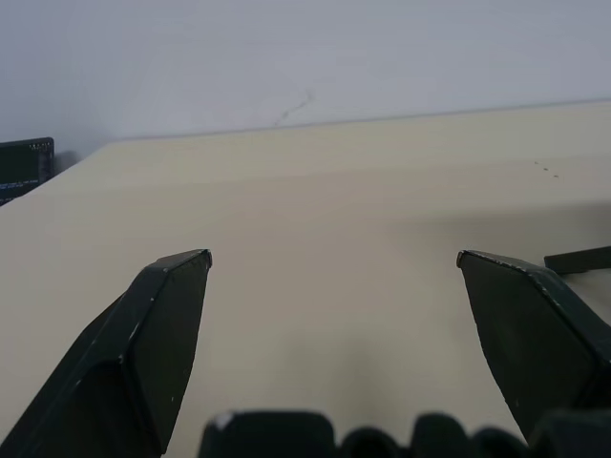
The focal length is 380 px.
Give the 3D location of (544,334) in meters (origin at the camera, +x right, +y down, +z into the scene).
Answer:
(0.044, 0.019, 0.068)

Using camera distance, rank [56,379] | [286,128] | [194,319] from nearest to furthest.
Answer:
[56,379]
[194,319]
[286,128]

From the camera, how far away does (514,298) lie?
78 millimetres

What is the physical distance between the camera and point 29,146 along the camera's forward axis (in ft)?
1.875

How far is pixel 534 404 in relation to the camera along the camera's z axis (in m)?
0.071

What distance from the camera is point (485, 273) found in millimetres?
91

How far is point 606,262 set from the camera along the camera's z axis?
0.189 m

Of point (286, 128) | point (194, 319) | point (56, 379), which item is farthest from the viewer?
point (286, 128)

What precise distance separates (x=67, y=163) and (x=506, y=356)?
743mm

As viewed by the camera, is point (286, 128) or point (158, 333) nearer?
point (158, 333)

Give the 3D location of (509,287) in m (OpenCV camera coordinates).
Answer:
(0.043, 0.012, 0.080)

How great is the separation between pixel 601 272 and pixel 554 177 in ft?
0.550

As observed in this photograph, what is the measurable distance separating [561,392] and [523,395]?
10 mm

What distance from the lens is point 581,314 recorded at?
0.065m

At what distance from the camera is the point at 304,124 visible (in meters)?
0.591

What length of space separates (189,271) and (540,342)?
74mm

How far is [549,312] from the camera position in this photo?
0.068 meters

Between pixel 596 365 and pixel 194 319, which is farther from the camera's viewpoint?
pixel 194 319

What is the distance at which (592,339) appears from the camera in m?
0.060

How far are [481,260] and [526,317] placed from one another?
0.84 inches

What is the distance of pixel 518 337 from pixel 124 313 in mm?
76

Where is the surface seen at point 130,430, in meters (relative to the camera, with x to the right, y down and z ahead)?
(-0.030, 0.034, 0.063)
